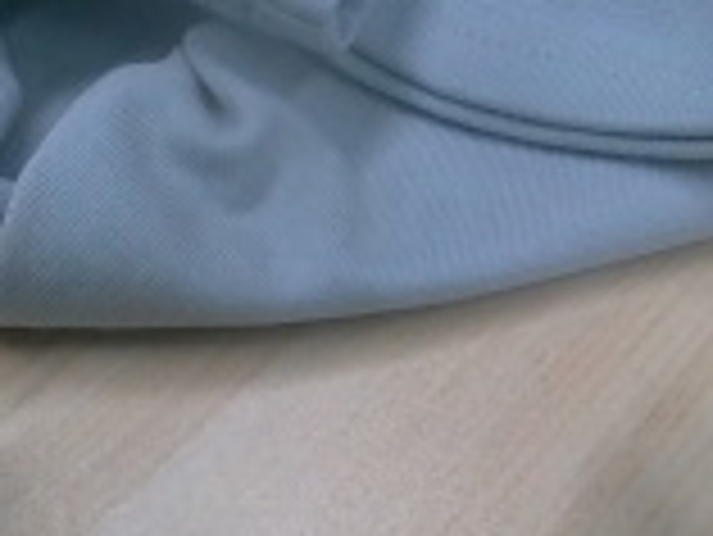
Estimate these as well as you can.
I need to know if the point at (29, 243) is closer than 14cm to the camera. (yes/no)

Yes.

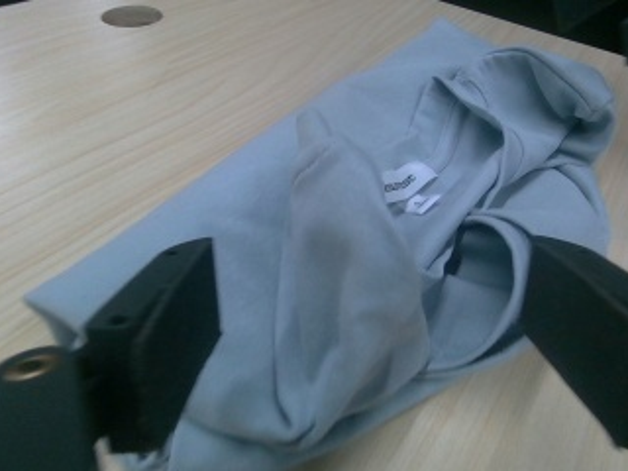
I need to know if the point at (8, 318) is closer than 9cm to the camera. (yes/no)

No.

